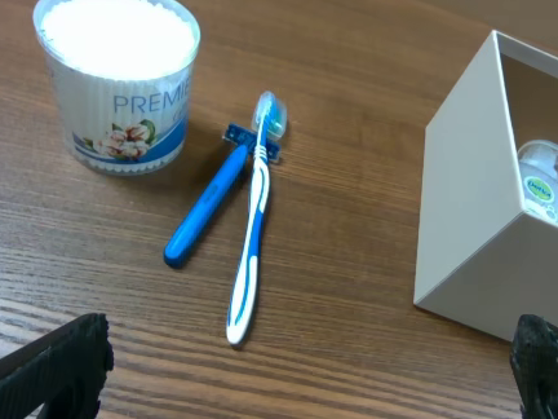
> Determine which is closer to the fingertips between the blue-and-white toothbrush at <270, 113> and the container at <124, 115>.
container
> Should the gripper go up or down in the onboard camera view so it's aimed squarely at the round white-lidded jar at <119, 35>?
up
> Must the jaws be moved left so they line up with the round white-lidded jar? (Y/N)
Y
> From the fingertips, how far forward (along the gripper axis) is the round white-lidded jar? Measure in centimetres. Just the number.
16.1
